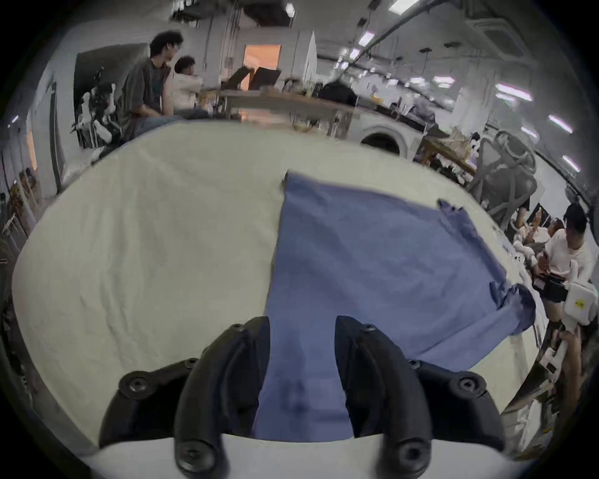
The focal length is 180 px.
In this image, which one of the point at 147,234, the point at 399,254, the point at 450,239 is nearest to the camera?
the point at 147,234

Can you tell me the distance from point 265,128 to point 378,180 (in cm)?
57.3

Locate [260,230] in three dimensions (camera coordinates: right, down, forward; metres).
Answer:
(-0.053, -0.013, 0.234)

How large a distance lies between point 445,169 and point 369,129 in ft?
12.435

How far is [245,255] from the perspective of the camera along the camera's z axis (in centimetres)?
20.3

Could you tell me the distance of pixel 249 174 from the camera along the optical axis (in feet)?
1.103

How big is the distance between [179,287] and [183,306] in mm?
23

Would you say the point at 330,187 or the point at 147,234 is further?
the point at 330,187

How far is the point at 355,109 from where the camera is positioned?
96.0 centimetres

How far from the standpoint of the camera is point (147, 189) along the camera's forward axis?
0.828 feet

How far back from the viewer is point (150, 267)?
0.162 metres

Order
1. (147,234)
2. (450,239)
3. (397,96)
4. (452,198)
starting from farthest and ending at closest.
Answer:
(397,96)
(452,198)
(450,239)
(147,234)

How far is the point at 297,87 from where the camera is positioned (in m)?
0.951

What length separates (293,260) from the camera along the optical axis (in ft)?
0.709

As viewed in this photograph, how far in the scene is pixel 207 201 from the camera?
255mm

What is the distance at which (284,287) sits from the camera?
193 mm

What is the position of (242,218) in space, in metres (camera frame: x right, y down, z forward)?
(-0.082, -0.031, 0.245)

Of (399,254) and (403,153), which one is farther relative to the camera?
(403,153)

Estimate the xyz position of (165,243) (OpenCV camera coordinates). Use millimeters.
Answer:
(-174, 5, 188)

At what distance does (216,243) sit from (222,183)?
147mm

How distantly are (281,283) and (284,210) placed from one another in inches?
4.76

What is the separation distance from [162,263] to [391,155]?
1091mm

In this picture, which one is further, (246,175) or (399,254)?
(246,175)
